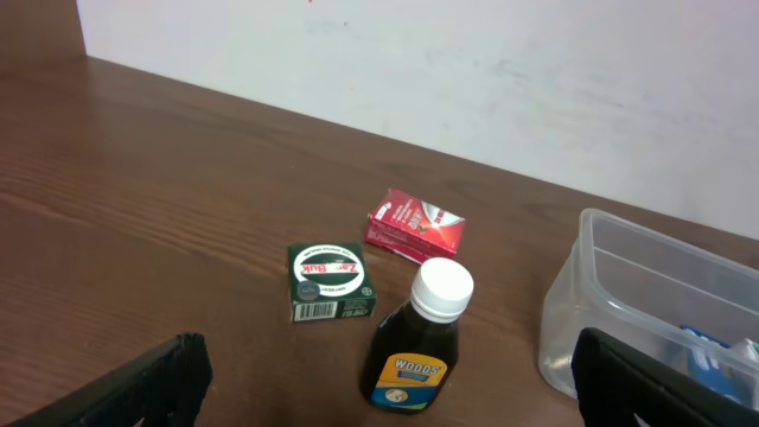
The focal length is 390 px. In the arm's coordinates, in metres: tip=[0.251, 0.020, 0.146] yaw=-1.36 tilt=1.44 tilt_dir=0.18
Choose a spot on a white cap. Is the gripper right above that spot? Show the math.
White cap: at (444, 284)
Where the gripper would land: below the image
Offset right in the image ≈ 0.045 m
Offset up in the image ≈ 0.082 m
Image right, in the arm's axes = (cos(yaw), sin(yaw)) = (cos(-1.36), sin(-1.36)) = (0.209, -0.978)
Image up, in the arm's axes = (-sin(yaw), cos(yaw)) = (0.978, 0.209)
Move = offset right · image right + offset up · image up = 0.045 · (0.209, -0.978) + 0.082 · (0.978, 0.209) = (0.090, -0.027) m
New position = tip + move = (0.251, 0.020) + (0.090, -0.027) = (0.341, -0.007) m
Length of the move = √(0.090² + (-0.027)²) = 0.094 m
Lined up (within 0.02 m)? 0.094 ≥ 0.02, so no
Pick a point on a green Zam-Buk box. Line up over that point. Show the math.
Green Zam-Buk box: at (333, 294)
Where the gripper would land: below the image
Offset right in the image ≈ -0.003 m
Offset up in the image ≈ 0.145 m
Image right, in the arm's axes = (cos(yaw), sin(yaw)) = (cos(-1.36), sin(-1.36)) = (0.209, -0.978)
Image up, in the arm's axes = (-sin(yaw), cos(yaw)) = (0.978, 0.209)
Move = offset right · image right + offset up · image up = -0.003 · (0.209, -0.978) + 0.145 · (0.978, 0.209) = (0.141, 0.033) m
New position = tip + move = (0.251, 0.020) + (0.141, 0.033) = (0.392, 0.053) m
Length of the move = √(0.141² + 0.033²) = 0.145 m
Lined up before the move (within 0.02 m)? 0.145 ≥ 0.02, so no
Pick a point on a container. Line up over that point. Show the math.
Container: at (642, 285)
Where the gripper would land: below the image
Offset right in the image ≈ 0.239 m
Offset up in the image ≈ 0.165 m
Image right, in the arm's axes = (cos(yaw), sin(yaw)) = (cos(-1.36), sin(-1.36)) = (0.209, -0.978)
Image up, in the arm's axes = (-sin(yaw), cos(yaw)) = (0.978, 0.209)
Move = offset right · image right + offset up · image up = 0.239 · (0.209, -0.978) + 0.165 · (0.978, 0.209) = (0.211, -0.199) m
New position = tip + move = (0.251, 0.020) + (0.211, -0.199) = (0.462, -0.179) m
Length of the move = √(0.211² + (-0.199)²) = 0.290 m
Lined up before the move (within 0.02 m)? 0.290 ≥ 0.02, so no
